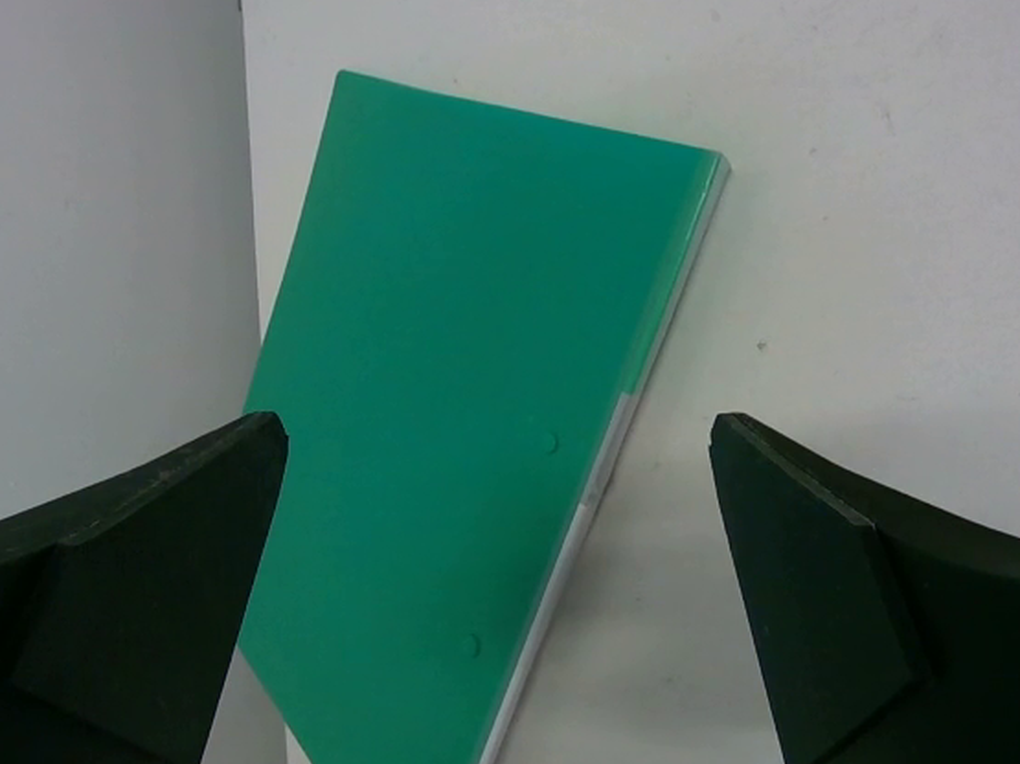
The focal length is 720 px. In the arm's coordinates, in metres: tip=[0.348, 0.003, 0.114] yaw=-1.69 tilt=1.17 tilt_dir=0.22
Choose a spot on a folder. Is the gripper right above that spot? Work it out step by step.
Folder: at (464, 432)
Where the gripper would land: (719, 443)
Error right in the picture ~ -0.101 m
Error up in the picture ~ 0.007 m
Picture right, in the arm's axes = (cos(yaw), sin(yaw)) = (cos(-1.69), sin(-1.69)) = (-0.119, -0.993)
Picture up, in the arm's axes = (-sin(yaw), cos(yaw)) = (0.993, -0.119)
Move = error right * picture right + error up * picture up = -0.101 * (-0.119, -0.993) + 0.007 * (0.993, -0.119) = (0.019, 0.099) m
Target = tip + move = (0.348, 0.003) + (0.019, 0.099) = (0.367, 0.102) m
Distance to move = sqrt(0.019**2 + 0.099**2) = 0.101 m
Lined up (within 0.02 m)? 0.101 >= 0.02, so no
